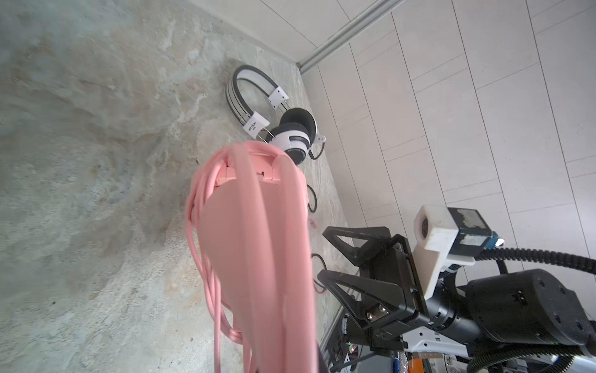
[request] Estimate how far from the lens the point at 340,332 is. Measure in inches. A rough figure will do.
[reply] 22 in
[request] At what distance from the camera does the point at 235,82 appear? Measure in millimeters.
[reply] 392 mm
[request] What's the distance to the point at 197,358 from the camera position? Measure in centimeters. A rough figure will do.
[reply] 27 cm
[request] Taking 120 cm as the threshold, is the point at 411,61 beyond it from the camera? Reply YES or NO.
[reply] NO
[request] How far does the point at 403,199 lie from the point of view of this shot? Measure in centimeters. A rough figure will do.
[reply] 72 cm
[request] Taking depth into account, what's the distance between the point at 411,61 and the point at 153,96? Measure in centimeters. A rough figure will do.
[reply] 70 cm
